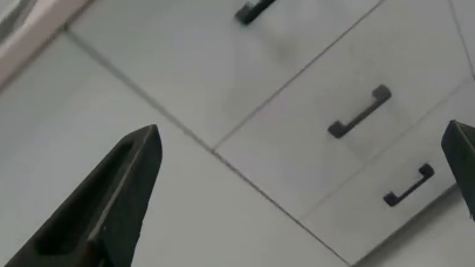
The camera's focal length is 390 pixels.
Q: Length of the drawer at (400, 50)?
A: roughly 14.4 inches
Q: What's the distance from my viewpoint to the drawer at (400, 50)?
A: roughly 21.1 inches
